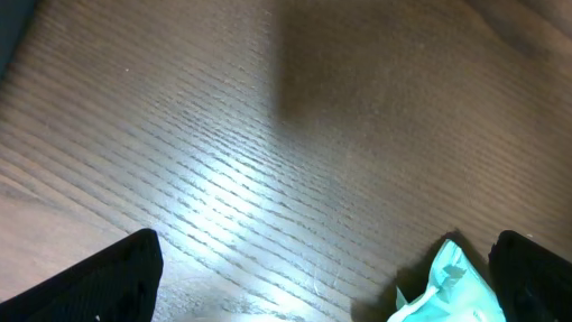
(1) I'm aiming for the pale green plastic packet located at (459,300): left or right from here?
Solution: right
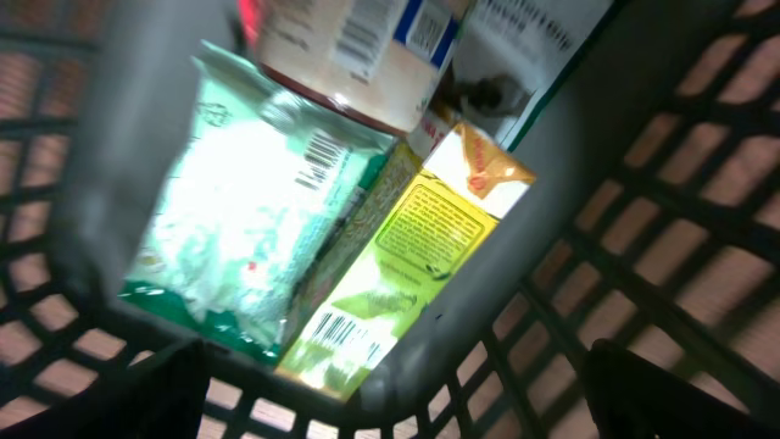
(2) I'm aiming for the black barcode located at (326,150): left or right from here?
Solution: left
